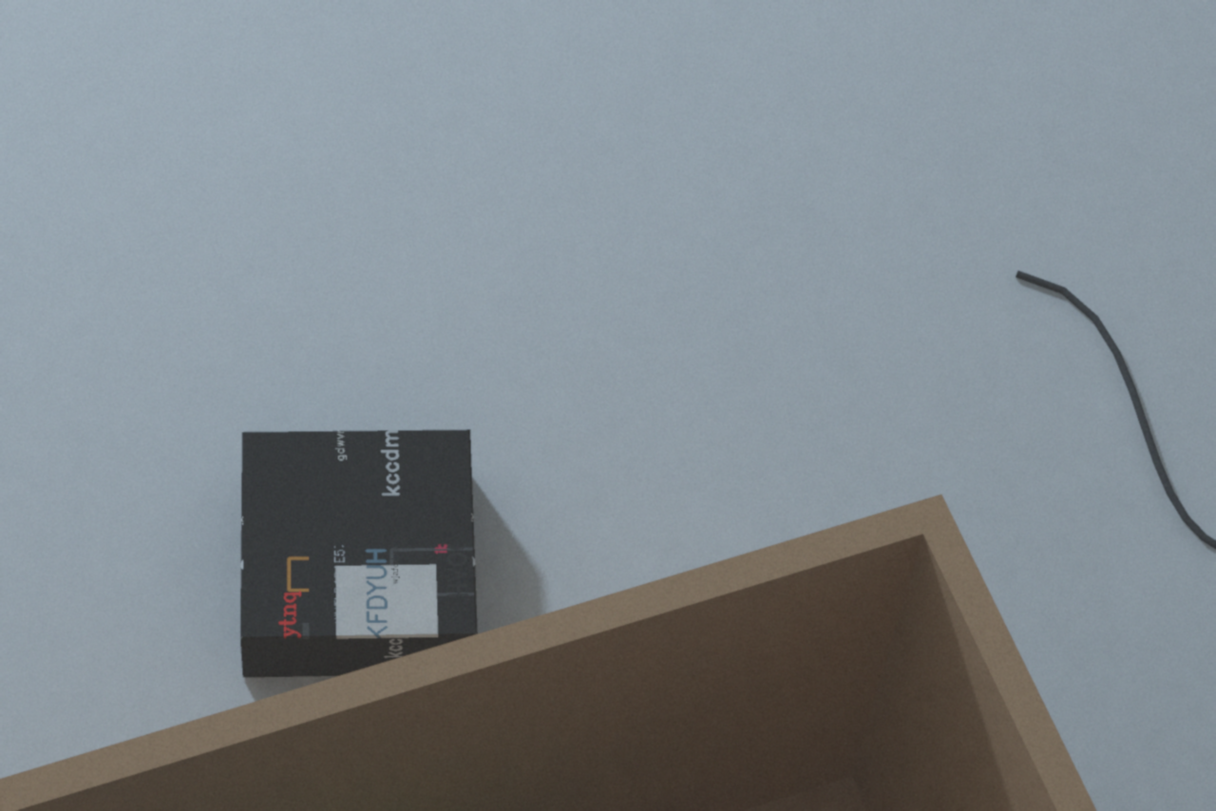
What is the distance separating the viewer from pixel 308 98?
1.259 metres

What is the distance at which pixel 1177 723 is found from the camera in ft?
3.741

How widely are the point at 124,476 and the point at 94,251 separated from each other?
9.8 cm

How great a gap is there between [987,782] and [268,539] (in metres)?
0.277

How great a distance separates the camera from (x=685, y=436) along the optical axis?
1.189m

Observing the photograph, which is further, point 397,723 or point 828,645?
point 828,645

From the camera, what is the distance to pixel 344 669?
1.124 meters

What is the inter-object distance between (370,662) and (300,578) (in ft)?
0.123

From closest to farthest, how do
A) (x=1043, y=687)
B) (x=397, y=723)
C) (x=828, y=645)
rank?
1. (x=397, y=723)
2. (x=828, y=645)
3. (x=1043, y=687)

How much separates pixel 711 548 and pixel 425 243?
6.48 inches

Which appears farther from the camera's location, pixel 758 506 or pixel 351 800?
pixel 758 506

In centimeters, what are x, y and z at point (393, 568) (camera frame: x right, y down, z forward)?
(-7.3, 5.6, 111.9)

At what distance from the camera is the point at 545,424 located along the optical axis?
118.8 centimetres

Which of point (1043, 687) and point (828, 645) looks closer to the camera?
point (828, 645)

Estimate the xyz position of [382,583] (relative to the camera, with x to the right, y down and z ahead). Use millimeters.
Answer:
(-77, 61, 1116)

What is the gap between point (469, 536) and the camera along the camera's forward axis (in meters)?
1.128

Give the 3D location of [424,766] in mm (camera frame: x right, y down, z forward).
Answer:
(-55, 108, 985)

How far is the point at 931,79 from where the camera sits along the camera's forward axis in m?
1.283

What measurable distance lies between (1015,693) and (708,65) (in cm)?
40.2

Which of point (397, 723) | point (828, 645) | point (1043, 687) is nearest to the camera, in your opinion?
point (397, 723)

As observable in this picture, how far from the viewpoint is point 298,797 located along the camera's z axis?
0.971 m

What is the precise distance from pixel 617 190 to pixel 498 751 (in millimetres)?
313

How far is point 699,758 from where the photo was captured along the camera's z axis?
3.468ft
